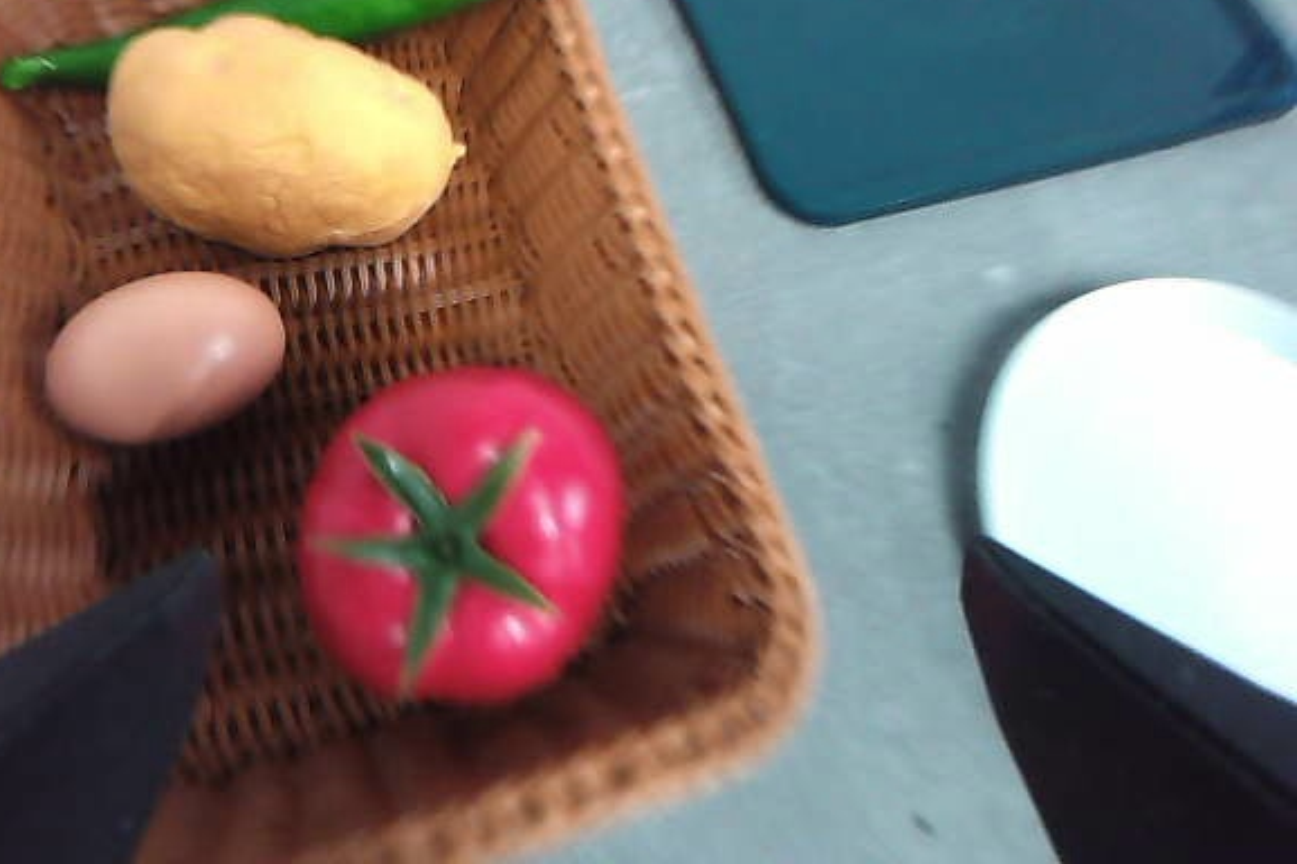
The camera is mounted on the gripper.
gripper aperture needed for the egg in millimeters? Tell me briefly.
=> 42 millimeters
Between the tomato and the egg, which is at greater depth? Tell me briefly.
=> The egg.
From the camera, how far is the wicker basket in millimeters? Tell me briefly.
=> Roughly 272 millimeters from the viewpoint.
